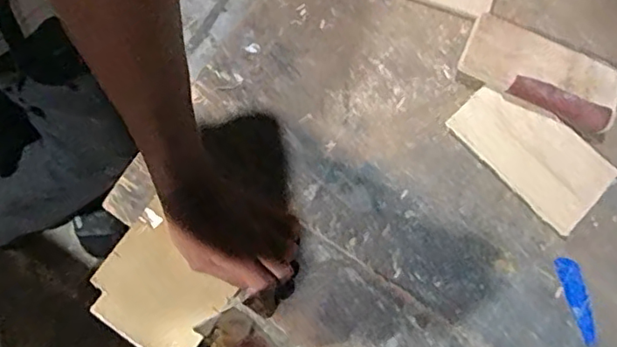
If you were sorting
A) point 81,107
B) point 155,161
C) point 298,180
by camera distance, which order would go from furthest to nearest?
point 81,107
point 298,180
point 155,161

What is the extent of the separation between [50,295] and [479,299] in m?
1.000

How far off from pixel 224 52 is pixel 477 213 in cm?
29.2

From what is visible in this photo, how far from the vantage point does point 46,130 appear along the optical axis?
2.397 feet

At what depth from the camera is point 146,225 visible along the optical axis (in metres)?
0.524

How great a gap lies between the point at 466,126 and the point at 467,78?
0.051 m

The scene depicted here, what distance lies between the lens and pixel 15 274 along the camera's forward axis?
1216 mm

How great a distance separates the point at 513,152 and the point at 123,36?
391 mm

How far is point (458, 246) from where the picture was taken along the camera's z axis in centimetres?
55.7

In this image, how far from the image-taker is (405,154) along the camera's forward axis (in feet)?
1.880

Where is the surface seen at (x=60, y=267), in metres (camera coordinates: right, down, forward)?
(-0.556, 0.211, 1.236)

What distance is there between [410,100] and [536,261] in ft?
0.636

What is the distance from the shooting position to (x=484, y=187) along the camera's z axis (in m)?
0.570

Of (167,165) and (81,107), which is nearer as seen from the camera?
(167,165)

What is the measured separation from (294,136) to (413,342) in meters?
0.220

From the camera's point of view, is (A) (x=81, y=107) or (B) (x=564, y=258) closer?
(B) (x=564, y=258)

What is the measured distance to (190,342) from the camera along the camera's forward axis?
504mm

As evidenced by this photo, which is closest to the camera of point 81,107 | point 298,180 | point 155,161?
point 155,161

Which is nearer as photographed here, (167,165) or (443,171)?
(167,165)

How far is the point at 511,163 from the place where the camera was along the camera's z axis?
1.878 feet

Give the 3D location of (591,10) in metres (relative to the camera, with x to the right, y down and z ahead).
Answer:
(0.290, -0.169, 0.637)

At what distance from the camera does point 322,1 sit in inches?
23.53

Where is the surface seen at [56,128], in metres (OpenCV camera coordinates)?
(-0.330, -0.058, 0.724)
